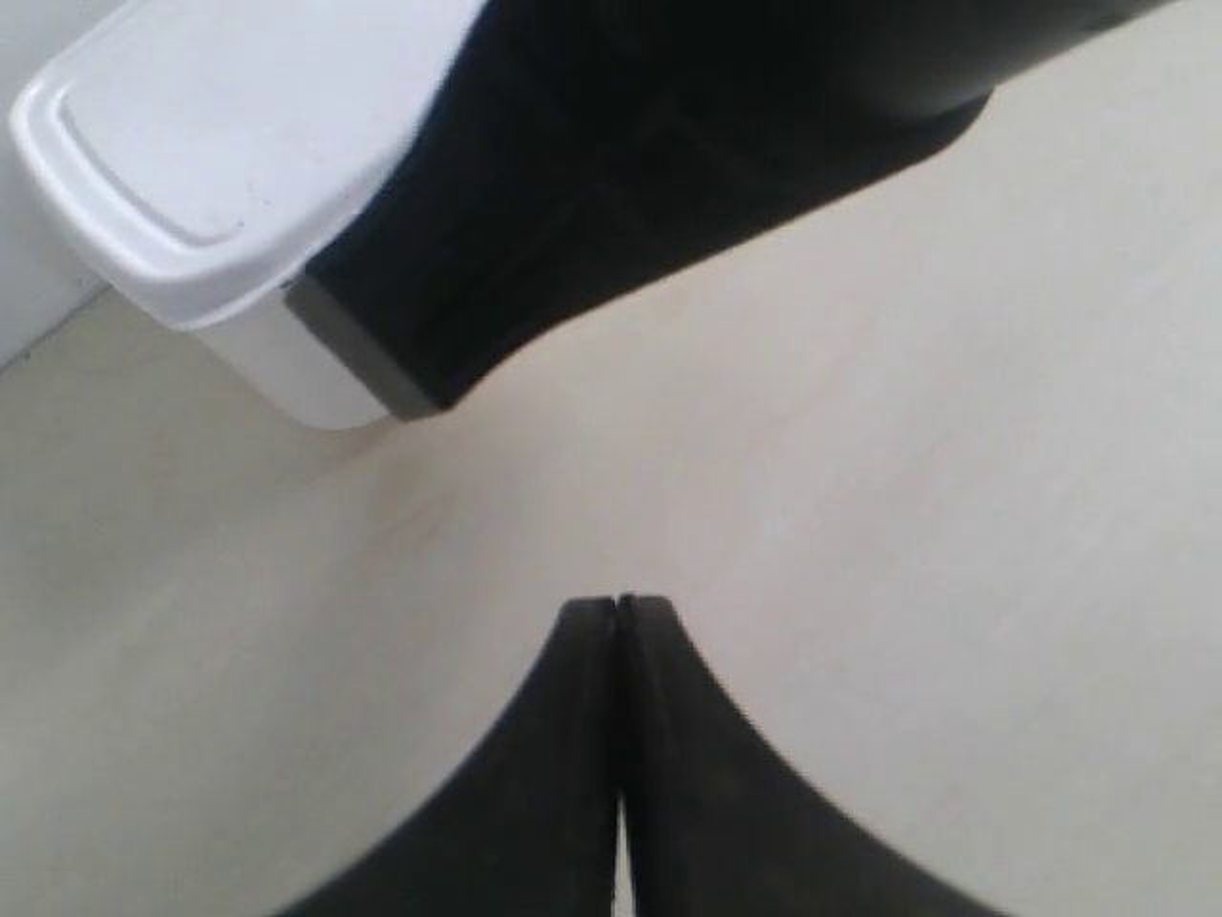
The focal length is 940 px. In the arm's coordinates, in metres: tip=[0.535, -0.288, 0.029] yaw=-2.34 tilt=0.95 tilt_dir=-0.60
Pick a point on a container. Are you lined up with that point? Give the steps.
Container: at (209, 153)
Where the gripper would land if it went straight down: (692, 766)
Gap right in the image ≈ -0.090 m
Gap up in the image ≈ 0.119 m
Image right, in the arm's axes = (cos(yaw), sin(yaw)) = (cos(-2.34), sin(-2.34)) = (-0.696, -0.718)
Image up, in the arm's axes = (-sin(yaw), cos(yaw)) = (0.718, -0.696)
Move = gap right * image right + gap up * image up = -0.090 * (-0.696, -0.718) + 0.119 * (0.718, -0.696) = (0.148, -0.018) m
Goal = tip + move = (0.535, -0.288) + (0.148, -0.018) = (0.683, -0.306) m
Length of the move = sqrt(0.148^2 + (-0.018)^2) = 0.149 m
Lined up (within 0.02 m)? 0.149 >= 0.02, so no
